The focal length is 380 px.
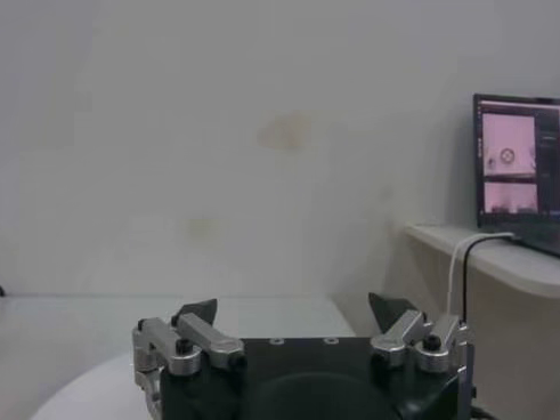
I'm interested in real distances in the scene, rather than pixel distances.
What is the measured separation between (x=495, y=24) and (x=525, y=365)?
27.99 inches

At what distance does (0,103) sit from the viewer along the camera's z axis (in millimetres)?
655

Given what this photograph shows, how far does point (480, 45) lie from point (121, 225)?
30.23 inches

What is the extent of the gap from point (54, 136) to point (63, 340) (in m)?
0.358

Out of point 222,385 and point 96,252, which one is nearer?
point 222,385

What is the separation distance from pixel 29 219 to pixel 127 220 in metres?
0.173

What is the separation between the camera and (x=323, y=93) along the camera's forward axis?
70.3cm

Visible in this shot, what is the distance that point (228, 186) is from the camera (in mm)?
704

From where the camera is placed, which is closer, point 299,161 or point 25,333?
point 25,333

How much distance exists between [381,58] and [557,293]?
496mm

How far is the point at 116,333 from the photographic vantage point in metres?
0.563

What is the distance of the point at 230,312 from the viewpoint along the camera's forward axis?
66.1 centimetres

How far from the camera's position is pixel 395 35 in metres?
0.707

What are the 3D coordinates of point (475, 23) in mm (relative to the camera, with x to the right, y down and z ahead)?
(375, -359, 725)

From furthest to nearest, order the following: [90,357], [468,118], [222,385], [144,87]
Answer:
[468,118]
[144,87]
[90,357]
[222,385]

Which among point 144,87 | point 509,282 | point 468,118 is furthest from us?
point 468,118

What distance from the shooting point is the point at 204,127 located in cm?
68.7

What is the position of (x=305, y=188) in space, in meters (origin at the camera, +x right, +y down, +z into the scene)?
(0.048, -0.040, 0.722)

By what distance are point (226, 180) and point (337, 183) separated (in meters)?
0.212

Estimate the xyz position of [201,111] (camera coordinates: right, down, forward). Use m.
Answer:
(-0.143, -0.178, 0.683)

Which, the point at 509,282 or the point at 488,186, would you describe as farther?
the point at 488,186

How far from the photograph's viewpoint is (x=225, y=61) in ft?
2.216

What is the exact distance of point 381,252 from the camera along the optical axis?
2.493 feet
